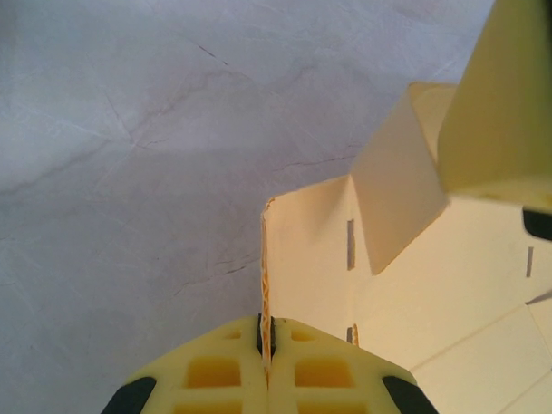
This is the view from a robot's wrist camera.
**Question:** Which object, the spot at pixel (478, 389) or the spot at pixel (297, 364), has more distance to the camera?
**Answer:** the spot at pixel (478, 389)

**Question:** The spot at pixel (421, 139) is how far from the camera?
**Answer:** 93 mm

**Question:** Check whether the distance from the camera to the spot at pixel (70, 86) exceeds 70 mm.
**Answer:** yes

